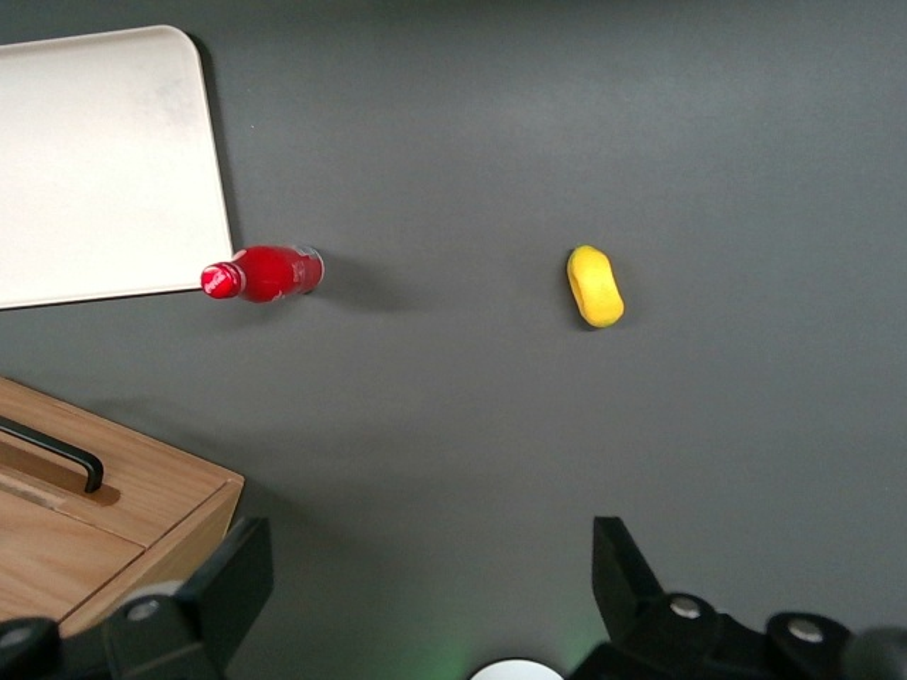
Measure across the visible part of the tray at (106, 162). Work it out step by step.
Physical size ≈ 27.5 cm
Opposite edges: (91, 34), (118, 296)
Apparent size = √((118 - 91)² + (296 - 34)²) = 263 px
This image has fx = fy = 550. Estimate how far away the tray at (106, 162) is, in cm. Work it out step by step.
Depth = focal length · physical size / apparent size = 550 · 27.5 / 263 = 57.5 cm
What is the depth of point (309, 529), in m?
0.652
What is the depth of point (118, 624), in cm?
9.3
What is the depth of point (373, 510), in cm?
64.4
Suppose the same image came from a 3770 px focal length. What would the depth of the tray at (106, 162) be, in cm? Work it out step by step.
Depth = focal length · physical size / apparent size = 3770 · 27.5 / 263 = 394.2 cm
